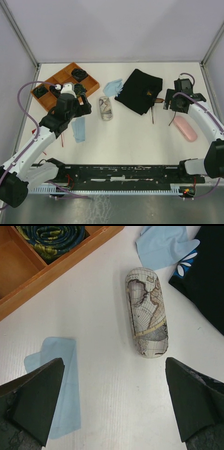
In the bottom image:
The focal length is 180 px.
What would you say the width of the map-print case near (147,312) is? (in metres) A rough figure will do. Maybe 0.06 m.
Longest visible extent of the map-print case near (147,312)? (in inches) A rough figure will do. Approximately 6 in.
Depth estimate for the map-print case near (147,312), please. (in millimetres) 297 mm, roughly.
